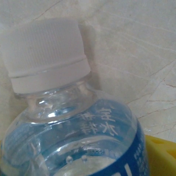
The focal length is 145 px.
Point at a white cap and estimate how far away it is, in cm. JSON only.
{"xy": [45, 55], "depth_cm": 7.4}
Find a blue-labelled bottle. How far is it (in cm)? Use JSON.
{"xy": [72, 139], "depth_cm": 6.7}
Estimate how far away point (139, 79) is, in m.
0.10
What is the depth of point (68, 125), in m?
0.07
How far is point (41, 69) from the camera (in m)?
0.07
